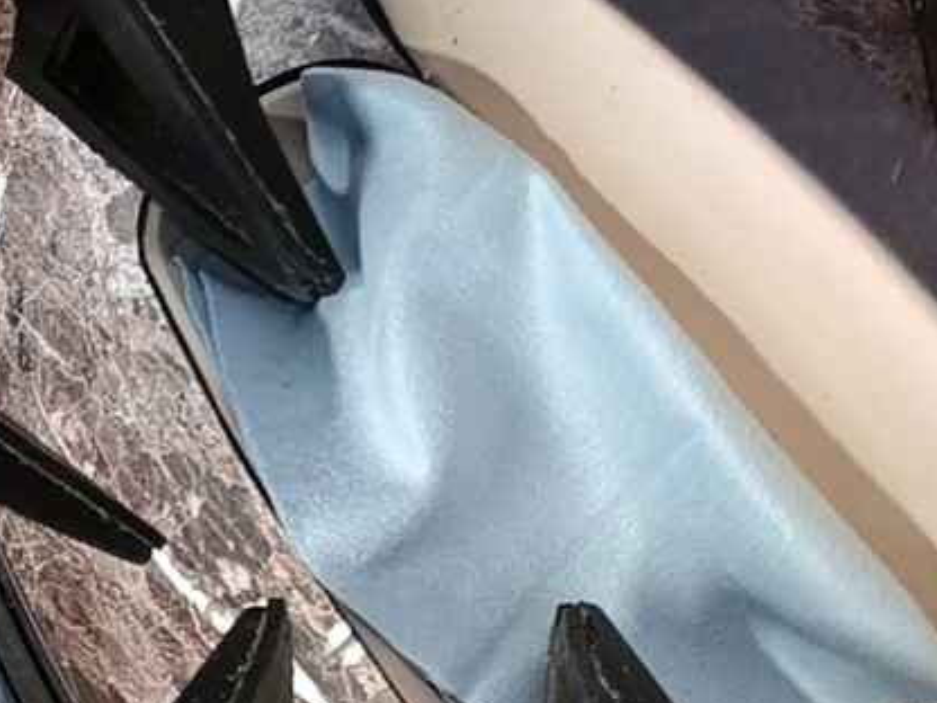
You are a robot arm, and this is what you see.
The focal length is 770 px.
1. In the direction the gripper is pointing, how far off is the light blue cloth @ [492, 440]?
Still 2.0 cm.
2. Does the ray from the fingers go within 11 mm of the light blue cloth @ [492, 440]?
No.
